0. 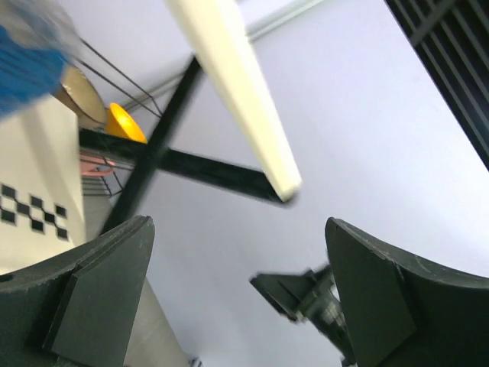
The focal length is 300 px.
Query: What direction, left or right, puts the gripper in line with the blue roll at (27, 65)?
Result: left
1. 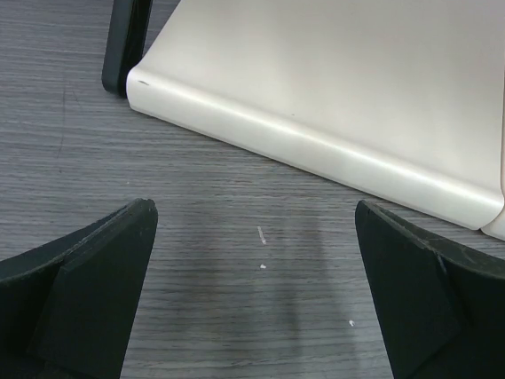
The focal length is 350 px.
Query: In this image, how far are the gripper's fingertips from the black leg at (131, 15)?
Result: 14 centimetres
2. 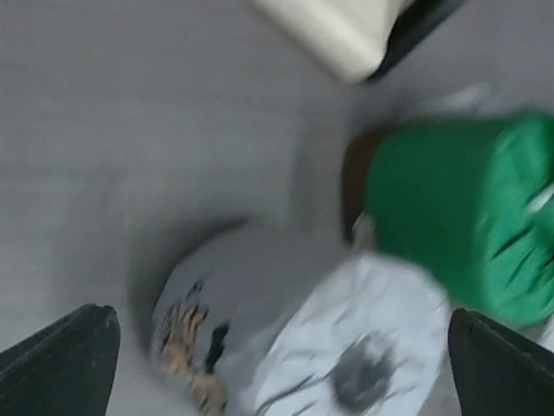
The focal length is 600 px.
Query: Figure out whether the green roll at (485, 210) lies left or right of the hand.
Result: right
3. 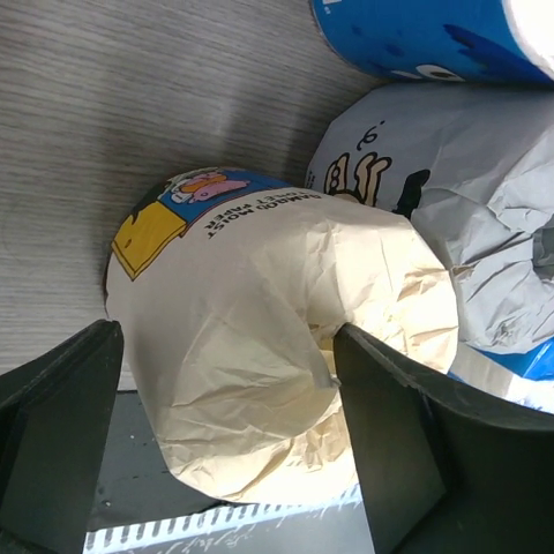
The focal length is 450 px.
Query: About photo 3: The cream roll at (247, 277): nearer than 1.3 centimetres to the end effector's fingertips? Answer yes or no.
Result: no
